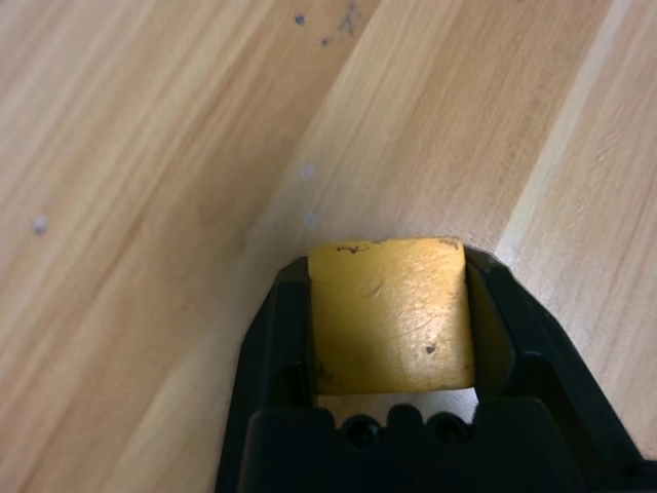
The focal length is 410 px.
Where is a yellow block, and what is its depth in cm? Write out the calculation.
Pixel: (392, 316)
Opposite edges: (385, 241), (397, 392)
Span in the image = √((397 − 385)² + (392 − 241)²) = 151 px
Physical span ≈ 4.0 cm
Depth = focal length × physical span ÷ span in the image = 410 × 4.0 ÷ 151 = 10.9 cm
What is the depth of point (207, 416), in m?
0.133
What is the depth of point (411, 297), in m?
0.106
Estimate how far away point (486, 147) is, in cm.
14.6
